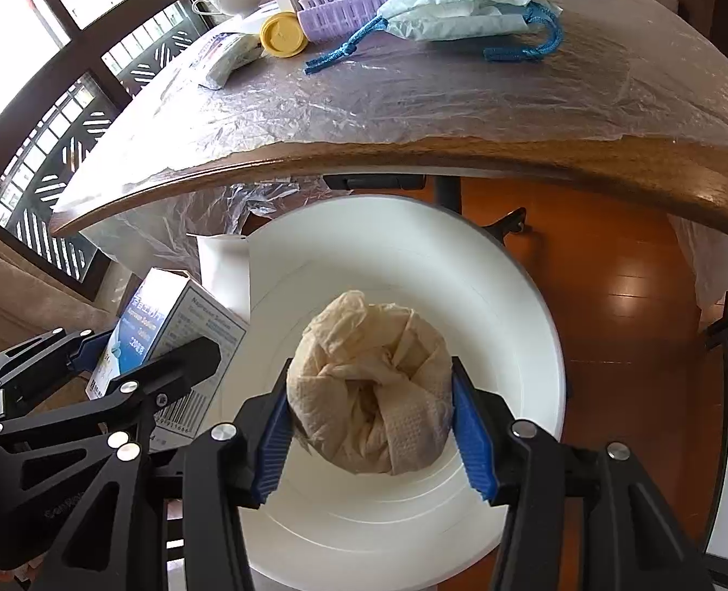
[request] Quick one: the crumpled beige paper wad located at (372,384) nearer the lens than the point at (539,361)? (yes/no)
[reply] Yes.
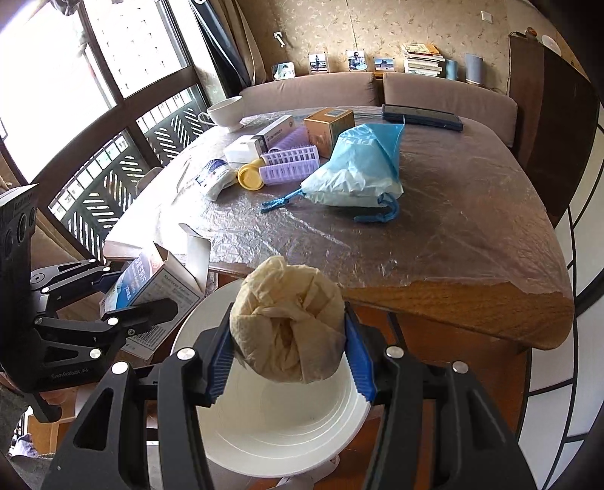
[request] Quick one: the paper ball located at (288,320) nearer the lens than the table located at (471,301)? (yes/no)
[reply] Yes.
